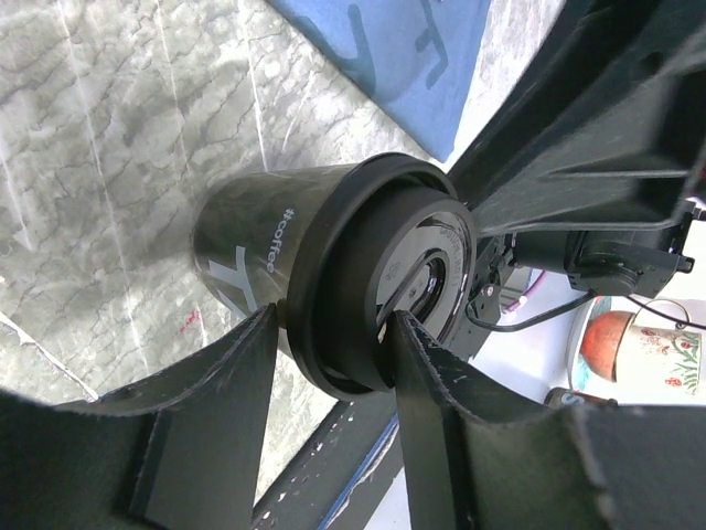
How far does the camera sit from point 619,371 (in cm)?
71.2

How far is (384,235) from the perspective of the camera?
0.409 ft

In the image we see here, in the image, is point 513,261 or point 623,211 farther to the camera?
point 513,261

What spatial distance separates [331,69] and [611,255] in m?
0.278

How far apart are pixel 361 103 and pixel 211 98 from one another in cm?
10.0

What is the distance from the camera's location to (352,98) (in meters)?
0.254

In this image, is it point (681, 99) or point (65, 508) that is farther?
point (681, 99)

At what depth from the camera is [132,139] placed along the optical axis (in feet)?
0.560

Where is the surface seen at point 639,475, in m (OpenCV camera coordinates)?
(0.020, 0.015, 0.030)

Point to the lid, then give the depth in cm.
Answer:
(381, 282), 13.0 cm

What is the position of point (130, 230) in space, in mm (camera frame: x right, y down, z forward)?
(-91, -16, 177)

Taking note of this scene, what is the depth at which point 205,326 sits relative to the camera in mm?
212

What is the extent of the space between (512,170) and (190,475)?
0.140 m

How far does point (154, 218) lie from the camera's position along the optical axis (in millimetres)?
183

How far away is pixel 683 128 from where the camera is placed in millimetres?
143

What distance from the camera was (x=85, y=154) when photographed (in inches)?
6.28

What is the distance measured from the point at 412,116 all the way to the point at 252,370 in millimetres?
219
